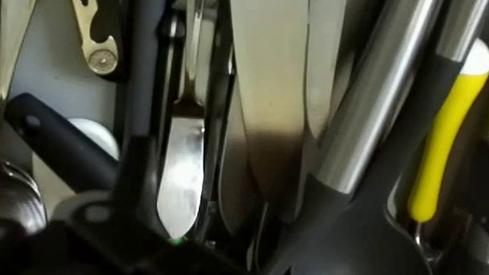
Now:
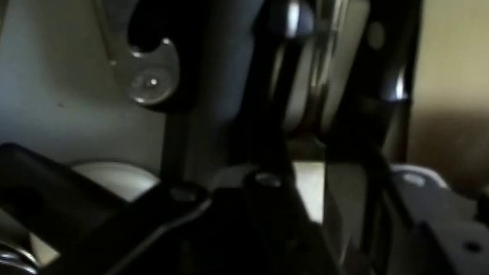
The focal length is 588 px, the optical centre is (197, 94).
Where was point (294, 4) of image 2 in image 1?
[174, 20]
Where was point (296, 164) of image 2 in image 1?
[186, 120]
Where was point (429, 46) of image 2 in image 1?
[240, 43]
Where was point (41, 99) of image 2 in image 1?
[45, 73]
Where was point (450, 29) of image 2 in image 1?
[249, 34]
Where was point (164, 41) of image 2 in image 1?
[109, 37]
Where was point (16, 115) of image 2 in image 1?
[31, 82]
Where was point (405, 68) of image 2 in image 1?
[232, 56]
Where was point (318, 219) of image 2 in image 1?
[203, 159]
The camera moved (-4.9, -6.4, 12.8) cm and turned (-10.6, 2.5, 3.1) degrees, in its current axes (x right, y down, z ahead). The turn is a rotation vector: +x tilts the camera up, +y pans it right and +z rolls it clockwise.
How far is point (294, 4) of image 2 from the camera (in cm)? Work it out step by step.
In image 1: (174, 20)
Lens distortion: small
Without the rotation = (174, 20) rotated by (10.6, -2.5, -3.1) degrees = (139, -93)
Shift in x = 139 − 294 = -155 px
Pixels from centre = 139 − 197 = -58 px
Depth = (focal length × move right − pixels from centre × move ahead) / shift = (588 × (-4.9) − (-58) × 12.8) / (-155) = (-2881.2 − (-742.4)) / (-155) = -2138.8 / (-155) = 13.8 cm
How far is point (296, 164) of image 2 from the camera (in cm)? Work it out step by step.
In image 1: (186, 120)
Lens distortion: small
Without the rotation = (186, 120) rotated by (10.6, -2.5, -3.1) degrees = (158, 12)
Shift in y = 12 − 164 = -152 px
Pixels from centre = 12 − 94 = -82 px
Depth = (focal length × move down − pixels from centre × move ahead) / shift = (588 × (-6.4) − (-82) × 12.8) / (-152) = (-3763.2 − (-1049.6)) / (-152) = -2713.6 / (-152) = 17.9 cm
